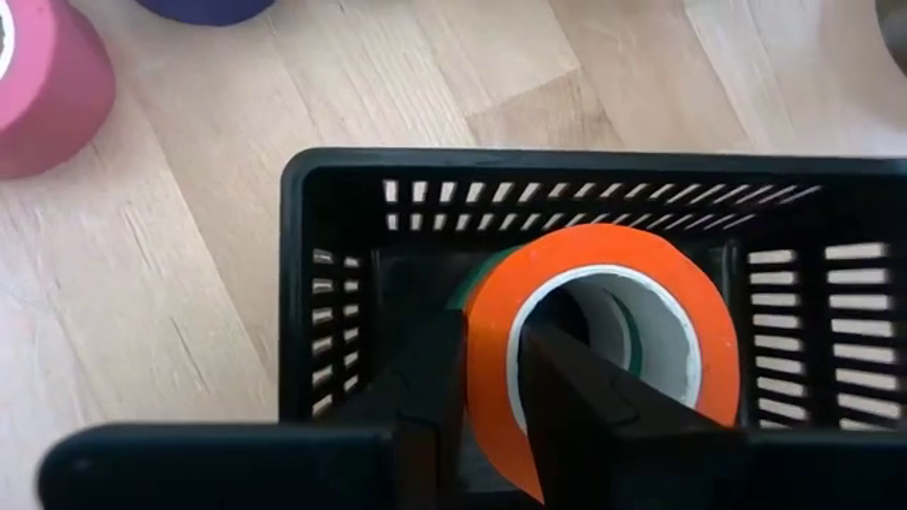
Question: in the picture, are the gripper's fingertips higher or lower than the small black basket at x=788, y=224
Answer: Lower

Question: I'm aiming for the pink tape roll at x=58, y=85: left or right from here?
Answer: Left

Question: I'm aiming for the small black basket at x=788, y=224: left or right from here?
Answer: Right

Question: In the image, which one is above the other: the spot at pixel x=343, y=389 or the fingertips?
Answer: The fingertips

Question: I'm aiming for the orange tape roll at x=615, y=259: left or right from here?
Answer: Right

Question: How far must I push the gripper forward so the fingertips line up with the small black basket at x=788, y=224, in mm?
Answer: 37 mm

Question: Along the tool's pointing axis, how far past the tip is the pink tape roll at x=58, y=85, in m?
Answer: 0.035 m

